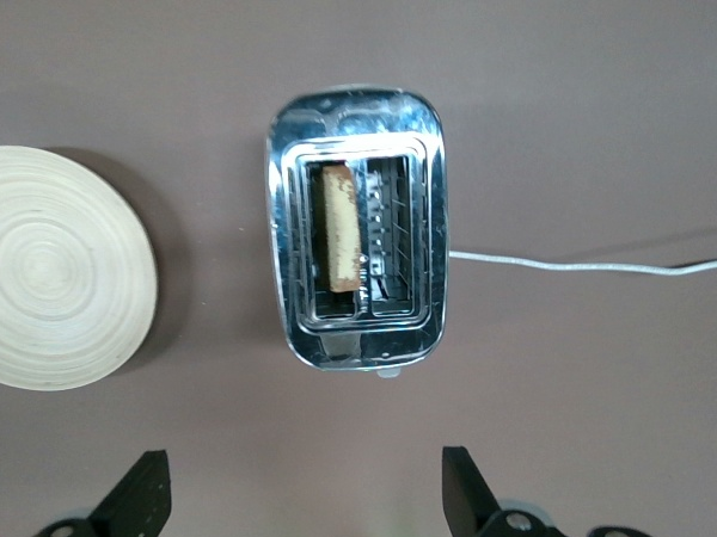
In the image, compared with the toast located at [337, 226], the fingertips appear lower.
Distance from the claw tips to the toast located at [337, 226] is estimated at 22 cm.
